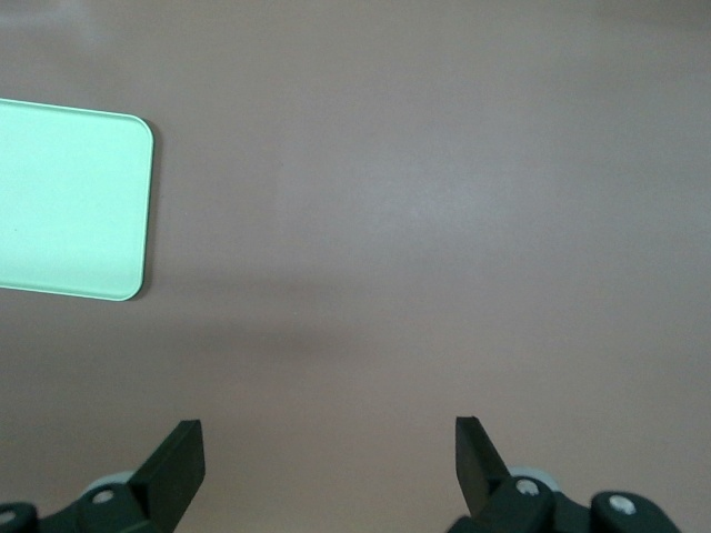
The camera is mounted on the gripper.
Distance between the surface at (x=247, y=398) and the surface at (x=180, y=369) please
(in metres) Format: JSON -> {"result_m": 0.109}
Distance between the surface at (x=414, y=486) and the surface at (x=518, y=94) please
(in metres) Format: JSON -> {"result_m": 0.602}
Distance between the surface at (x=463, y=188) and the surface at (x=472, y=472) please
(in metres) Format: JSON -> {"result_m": 0.535}
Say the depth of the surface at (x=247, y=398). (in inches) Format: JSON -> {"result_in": 25.5}
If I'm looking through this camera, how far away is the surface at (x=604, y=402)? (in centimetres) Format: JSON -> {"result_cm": 64.5}
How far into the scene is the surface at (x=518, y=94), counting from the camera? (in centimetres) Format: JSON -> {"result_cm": 60.5}
